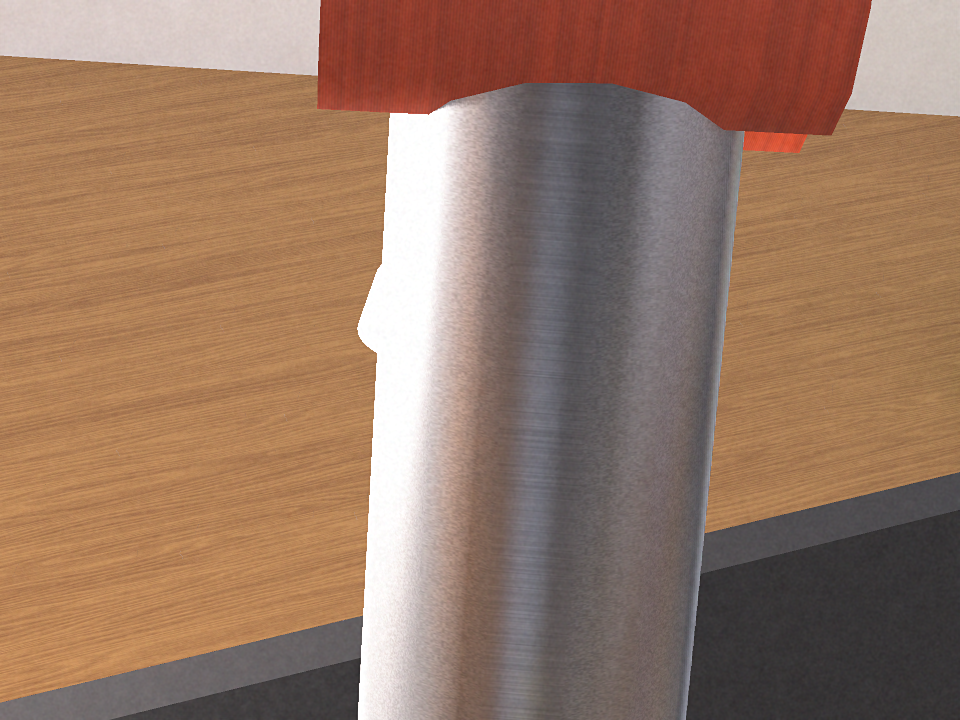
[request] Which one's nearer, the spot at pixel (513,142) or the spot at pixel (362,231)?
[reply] spot at pixel (513,142)
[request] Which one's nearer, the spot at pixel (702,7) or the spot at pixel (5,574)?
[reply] spot at pixel (702,7)
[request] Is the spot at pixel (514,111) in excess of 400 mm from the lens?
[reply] Yes.
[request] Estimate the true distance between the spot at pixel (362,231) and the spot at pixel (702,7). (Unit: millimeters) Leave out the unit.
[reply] 2495
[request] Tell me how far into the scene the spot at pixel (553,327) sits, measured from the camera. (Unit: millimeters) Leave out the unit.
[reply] 631
